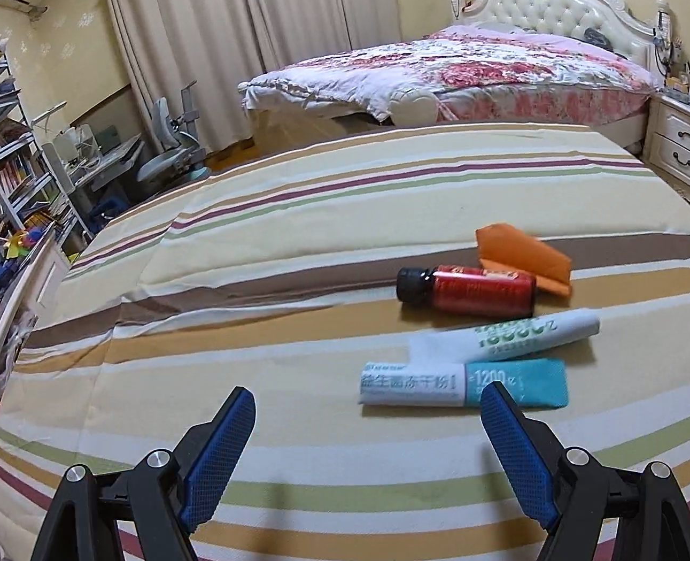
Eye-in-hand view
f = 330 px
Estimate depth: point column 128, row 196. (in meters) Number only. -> 2.017
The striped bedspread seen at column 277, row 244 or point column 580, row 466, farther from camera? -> striped bedspread seen at column 277, row 244
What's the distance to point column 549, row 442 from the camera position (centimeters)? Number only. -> 6.9
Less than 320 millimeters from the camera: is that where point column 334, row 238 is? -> yep
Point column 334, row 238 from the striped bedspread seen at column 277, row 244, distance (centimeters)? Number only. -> 4.6
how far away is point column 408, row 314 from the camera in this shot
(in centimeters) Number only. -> 17.3
